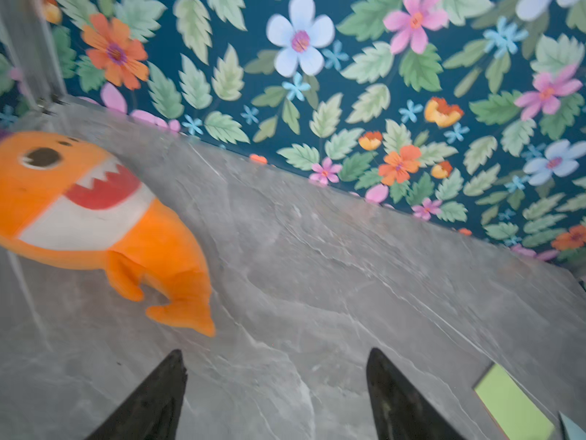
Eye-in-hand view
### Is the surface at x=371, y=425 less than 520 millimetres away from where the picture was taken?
yes

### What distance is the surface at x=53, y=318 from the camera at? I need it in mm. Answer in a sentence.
Along the camera's viewing axis, the surface at x=53, y=318 is 202 millimetres out.

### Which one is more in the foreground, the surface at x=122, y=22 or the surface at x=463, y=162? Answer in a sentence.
Between the surface at x=463, y=162 and the surface at x=122, y=22, the nearer to the camera turns out to be the surface at x=122, y=22.

